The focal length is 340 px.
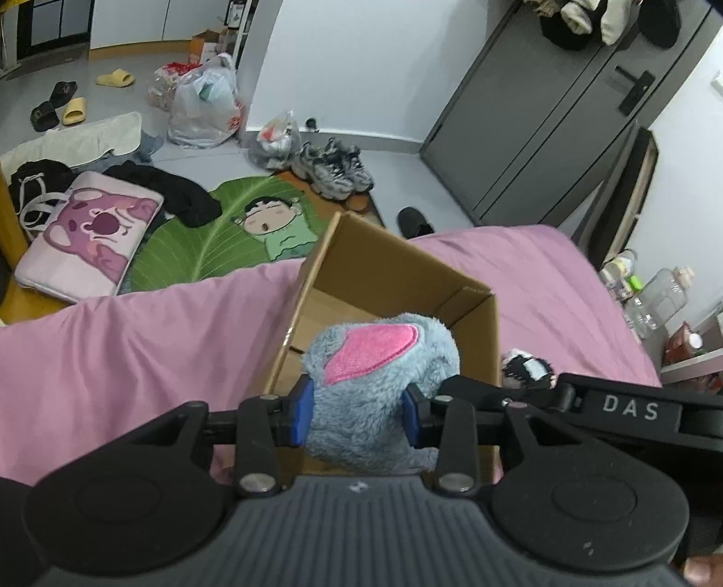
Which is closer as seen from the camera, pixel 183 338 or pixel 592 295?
pixel 183 338

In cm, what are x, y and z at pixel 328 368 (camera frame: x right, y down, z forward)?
(-1.4, 3.1, 14.1)

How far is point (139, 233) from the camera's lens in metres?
0.68

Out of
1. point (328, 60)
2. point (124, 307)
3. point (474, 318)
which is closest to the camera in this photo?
point (124, 307)

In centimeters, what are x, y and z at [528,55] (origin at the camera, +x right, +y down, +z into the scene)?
(66.8, -95.2, 98.5)

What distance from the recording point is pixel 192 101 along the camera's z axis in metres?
0.85

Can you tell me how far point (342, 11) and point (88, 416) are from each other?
1192 millimetres

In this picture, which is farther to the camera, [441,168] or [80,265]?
[441,168]

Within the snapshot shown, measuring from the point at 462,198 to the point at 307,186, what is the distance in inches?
28.93

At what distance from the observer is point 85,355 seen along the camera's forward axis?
0.19m

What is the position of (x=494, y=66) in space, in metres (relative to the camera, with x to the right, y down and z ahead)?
(0.566, -0.971, 1.130)

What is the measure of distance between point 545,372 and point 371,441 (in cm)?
27.0

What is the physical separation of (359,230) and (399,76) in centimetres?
121.1

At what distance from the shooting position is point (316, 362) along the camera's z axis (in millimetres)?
145

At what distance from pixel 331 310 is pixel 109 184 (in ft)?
2.58

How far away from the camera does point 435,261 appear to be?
0.27 m

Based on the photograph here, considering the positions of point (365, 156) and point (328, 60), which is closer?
point (328, 60)

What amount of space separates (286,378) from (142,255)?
0.68 meters

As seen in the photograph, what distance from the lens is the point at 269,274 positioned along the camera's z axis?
30.3 centimetres

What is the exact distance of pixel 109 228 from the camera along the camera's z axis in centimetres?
62.1

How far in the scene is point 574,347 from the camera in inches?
16.76

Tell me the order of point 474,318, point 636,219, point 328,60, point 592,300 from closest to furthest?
point 474,318, point 592,300, point 636,219, point 328,60

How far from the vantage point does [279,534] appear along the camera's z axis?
4.5 centimetres
